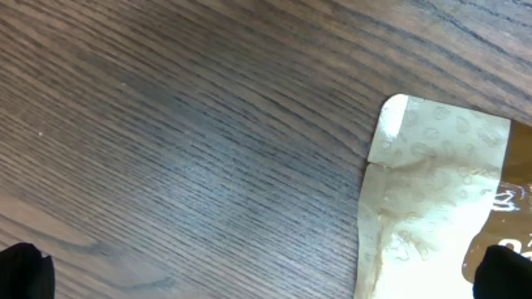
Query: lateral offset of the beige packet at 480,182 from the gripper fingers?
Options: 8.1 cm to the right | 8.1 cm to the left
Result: 8.1 cm to the right
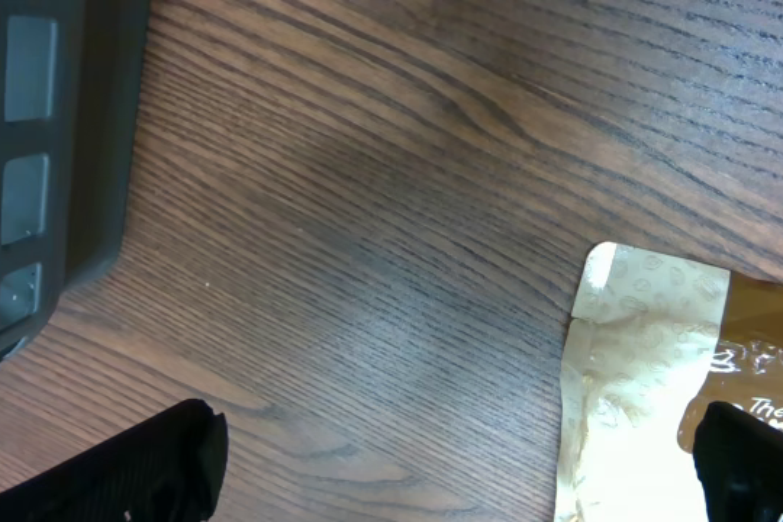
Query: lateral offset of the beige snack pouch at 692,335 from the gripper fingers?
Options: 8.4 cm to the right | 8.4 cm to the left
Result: 8.4 cm to the right
